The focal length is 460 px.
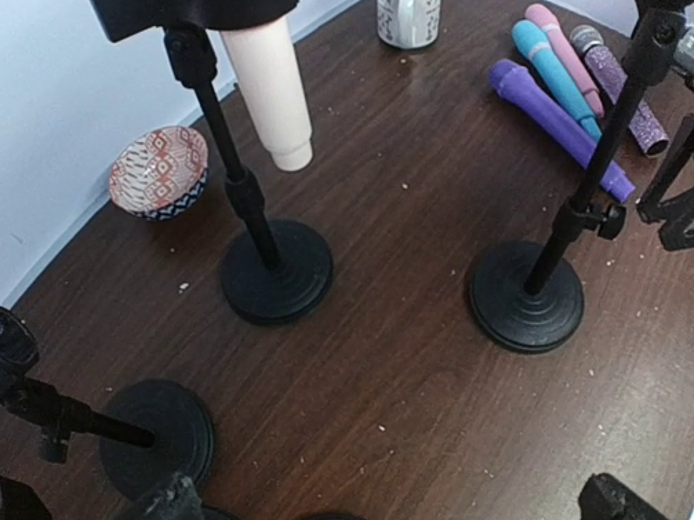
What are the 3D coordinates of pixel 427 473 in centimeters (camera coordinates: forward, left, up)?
(34.4, -6.2, -17.3)

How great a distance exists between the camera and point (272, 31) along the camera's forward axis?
194mm

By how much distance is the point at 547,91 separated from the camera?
55.5 cm

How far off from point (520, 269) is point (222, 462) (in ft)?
1.040

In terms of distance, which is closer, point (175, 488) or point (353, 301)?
point (175, 488)

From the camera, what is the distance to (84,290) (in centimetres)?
45.9

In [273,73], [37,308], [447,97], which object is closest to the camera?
[273,73]

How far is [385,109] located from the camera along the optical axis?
551 millimetres

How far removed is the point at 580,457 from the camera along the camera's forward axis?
13.16 inches

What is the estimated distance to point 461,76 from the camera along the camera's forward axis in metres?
0.576

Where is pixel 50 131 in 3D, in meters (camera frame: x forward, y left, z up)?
(0.437, 0.334, 0.143)

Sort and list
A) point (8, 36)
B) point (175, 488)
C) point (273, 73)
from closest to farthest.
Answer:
point (175, 488) < point (273, 73) < point (8, 36)

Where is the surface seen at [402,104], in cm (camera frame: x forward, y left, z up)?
(55.4, -6.7, 19.4)

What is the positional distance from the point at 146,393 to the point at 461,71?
0.541 metres

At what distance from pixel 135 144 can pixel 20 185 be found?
14.6 centimetres

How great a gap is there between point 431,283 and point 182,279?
24.7cm

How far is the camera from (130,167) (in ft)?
1.590

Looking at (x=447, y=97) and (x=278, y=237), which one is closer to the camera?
(x=278, y=237)

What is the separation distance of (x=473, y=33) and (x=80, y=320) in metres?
0.652

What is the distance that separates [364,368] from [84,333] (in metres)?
0.294

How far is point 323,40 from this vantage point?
2.100 ft

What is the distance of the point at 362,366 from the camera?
395 millimetres

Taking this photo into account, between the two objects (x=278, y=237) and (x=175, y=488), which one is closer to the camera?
(x=175, y=488)
